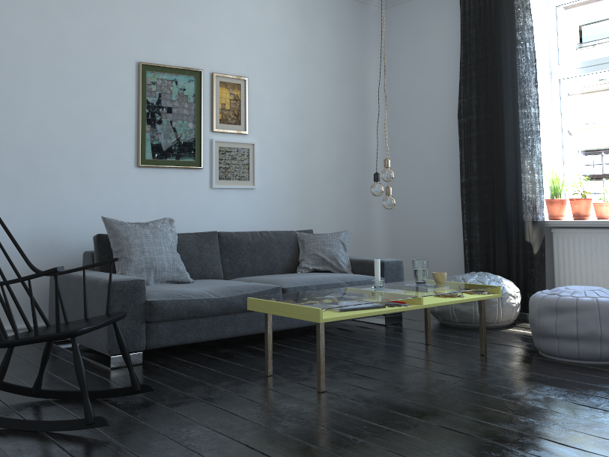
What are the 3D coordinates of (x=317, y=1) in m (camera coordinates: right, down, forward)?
(0.13, -2.17, 6.11)

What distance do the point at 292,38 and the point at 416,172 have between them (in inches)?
69.9

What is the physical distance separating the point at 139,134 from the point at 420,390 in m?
2.93

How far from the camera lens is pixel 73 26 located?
468cm

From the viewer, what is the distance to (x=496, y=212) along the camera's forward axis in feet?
18.2

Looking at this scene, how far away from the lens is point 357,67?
644cm

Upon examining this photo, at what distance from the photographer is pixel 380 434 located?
2579 millimetres

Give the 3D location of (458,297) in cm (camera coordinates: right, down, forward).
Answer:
(87, 39, 380)

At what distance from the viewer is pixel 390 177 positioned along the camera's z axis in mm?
3669

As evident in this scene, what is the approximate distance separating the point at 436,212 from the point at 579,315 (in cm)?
264

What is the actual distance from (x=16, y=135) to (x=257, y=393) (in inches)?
101

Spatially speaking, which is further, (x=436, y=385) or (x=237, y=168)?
(x=237, y=168)

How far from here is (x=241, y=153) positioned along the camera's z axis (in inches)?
220

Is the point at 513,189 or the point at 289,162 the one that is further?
the point at 289,162

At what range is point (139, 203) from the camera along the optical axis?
5027 mm

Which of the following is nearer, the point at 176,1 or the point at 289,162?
the point at 176,1

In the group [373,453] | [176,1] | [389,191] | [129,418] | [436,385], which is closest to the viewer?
[373,453]

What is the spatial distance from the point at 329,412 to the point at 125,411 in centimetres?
88

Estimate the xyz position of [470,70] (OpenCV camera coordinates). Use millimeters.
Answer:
(1463, -1396, 5711)

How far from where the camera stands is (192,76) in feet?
17.3

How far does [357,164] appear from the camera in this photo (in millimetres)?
6440

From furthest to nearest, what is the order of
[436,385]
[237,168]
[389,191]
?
1. [237,168]
2. [389,191]
3. [436,385]

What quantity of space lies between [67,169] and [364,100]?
9.99 ft
